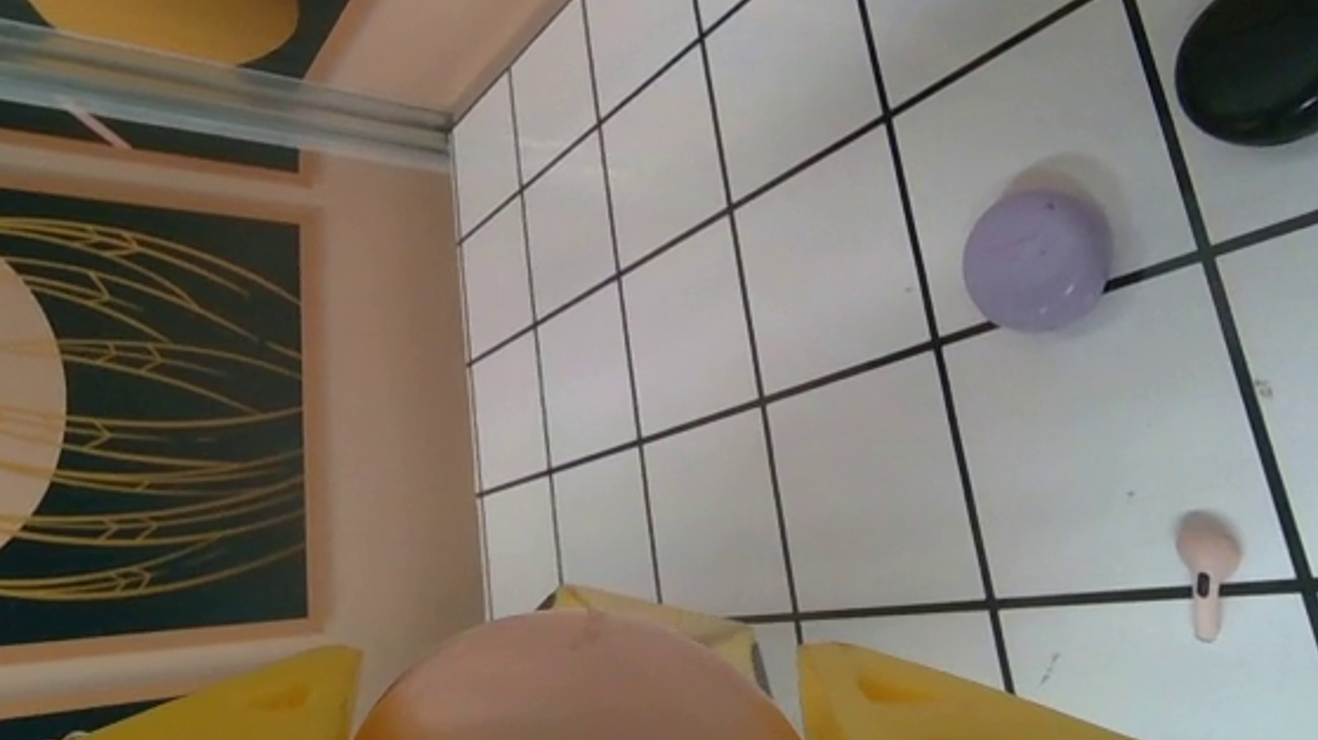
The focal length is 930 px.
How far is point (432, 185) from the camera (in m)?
0.827
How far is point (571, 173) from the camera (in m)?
0.605
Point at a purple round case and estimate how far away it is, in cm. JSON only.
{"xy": [1036, 260], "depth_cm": 31.3}
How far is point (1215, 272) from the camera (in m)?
0.283
